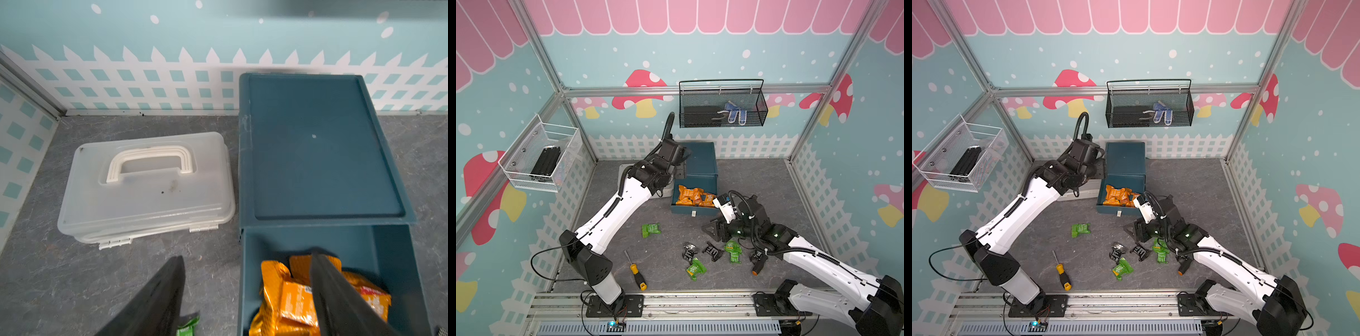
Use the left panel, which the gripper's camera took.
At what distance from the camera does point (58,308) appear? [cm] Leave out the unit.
37.3
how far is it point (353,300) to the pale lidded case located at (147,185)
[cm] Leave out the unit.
30.0
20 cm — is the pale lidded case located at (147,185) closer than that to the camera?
Nope.
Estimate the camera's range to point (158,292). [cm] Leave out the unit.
7.6
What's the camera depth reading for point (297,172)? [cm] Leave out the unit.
21.0
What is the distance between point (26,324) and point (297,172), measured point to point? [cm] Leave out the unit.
51.3
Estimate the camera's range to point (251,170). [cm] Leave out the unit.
21.3
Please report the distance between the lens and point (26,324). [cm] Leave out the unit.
36.8
